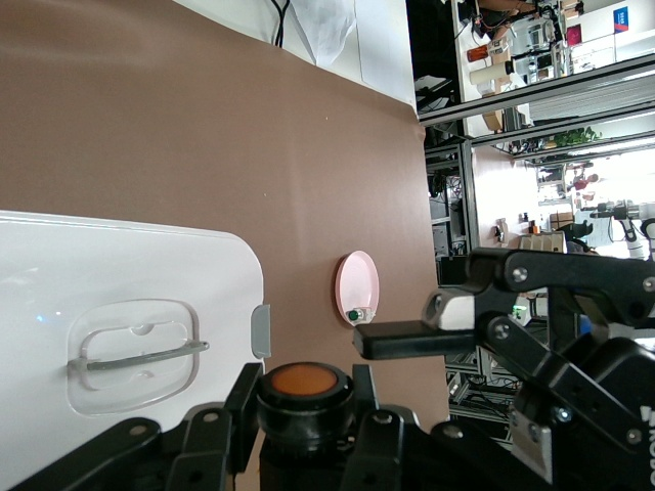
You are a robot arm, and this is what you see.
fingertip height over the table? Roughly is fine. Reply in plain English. To bring its tips level with the table, the hand must descend 16in.
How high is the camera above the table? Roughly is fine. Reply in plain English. The lens's height over the table is 20in.
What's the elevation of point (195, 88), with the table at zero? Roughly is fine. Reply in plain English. Point (195, 88) is 0in above the table.
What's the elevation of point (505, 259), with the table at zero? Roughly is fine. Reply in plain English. Measured up from the table, point (505, 259) is at 18in.
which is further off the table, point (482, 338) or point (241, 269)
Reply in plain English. The one that's higher is point (482, 338).
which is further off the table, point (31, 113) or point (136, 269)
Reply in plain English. The one that's higher is point (136, 269).
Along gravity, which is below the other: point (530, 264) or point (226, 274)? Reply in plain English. Of point (530, 264) and point (226, 274), point (226, 274) is lower.
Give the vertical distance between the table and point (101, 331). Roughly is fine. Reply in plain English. Point (101, 331) is 6in above the table.
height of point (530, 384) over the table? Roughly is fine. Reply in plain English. Relative to the table, the height of point (530, 384) is 19in.
